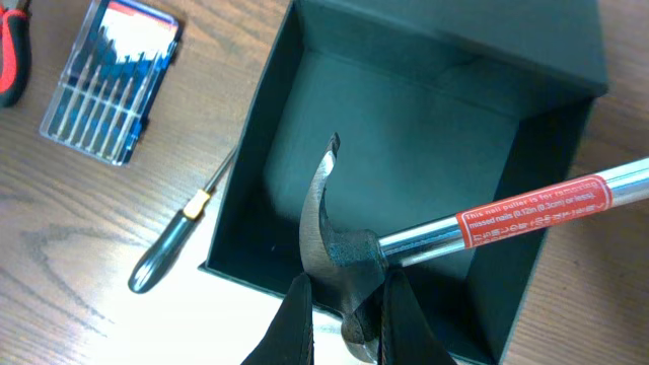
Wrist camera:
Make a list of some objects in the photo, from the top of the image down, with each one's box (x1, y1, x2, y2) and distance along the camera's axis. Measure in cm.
- precision screwdriver set: [41, 0, 179, 165]; 27.5 cm
- black box: [205, 0, 606, 364]; 27.6 cm
- black handle screwdriver: [128, 147, 236, 294]; 26.4 cm

